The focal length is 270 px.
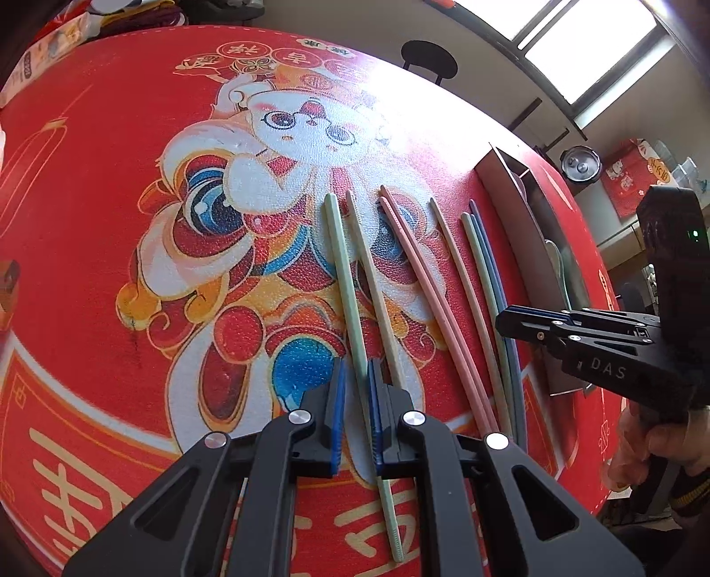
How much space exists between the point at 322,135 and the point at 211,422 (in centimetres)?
21.4

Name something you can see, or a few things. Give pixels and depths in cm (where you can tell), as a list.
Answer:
- cream chopstick [375, 289]: 15.7 cm
- green chopstick [344, 275]: 15.1 cm
- black stool [428, 56]

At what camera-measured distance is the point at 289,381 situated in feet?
0.396

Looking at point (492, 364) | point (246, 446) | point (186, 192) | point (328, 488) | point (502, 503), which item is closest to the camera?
point (502, 503)

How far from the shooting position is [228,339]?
0.116 meters

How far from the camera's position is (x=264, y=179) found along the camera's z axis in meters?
0.157

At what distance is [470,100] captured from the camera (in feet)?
3.319

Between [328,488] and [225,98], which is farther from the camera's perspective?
[225,98]

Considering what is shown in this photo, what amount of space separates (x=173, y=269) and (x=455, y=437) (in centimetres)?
14.1

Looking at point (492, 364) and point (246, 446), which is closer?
point (246, 446)

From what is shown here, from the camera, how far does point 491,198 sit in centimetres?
26.8

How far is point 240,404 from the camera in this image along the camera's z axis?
108 mm

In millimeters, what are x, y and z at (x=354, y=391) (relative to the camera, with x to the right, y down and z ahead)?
(1, 48, 132)

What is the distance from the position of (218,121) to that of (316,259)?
14.2cm

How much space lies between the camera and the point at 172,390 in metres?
0.097

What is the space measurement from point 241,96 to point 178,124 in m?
0.068

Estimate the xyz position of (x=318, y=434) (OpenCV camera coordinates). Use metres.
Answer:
(-0.010, 0.042, 0.075)

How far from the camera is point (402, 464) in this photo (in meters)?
0.066
